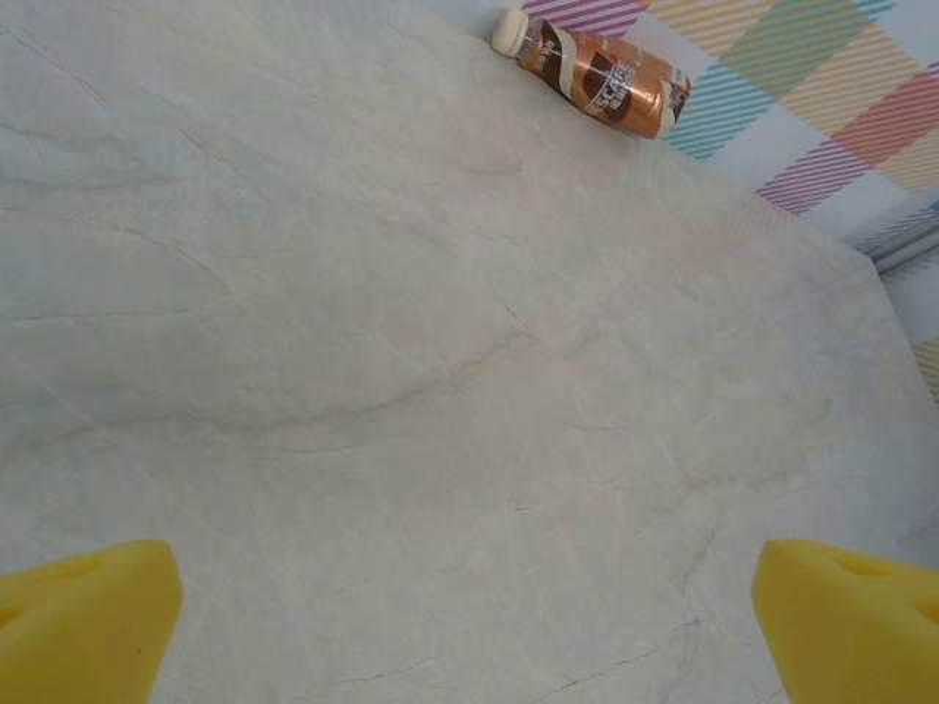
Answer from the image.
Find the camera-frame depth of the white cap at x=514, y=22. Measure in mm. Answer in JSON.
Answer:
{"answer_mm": 438}
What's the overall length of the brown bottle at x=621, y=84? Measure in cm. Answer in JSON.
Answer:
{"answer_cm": 16.4}
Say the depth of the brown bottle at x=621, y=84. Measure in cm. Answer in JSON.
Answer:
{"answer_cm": 45.3}
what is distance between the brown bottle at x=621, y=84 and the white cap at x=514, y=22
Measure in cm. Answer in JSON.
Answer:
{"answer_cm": 9.6}
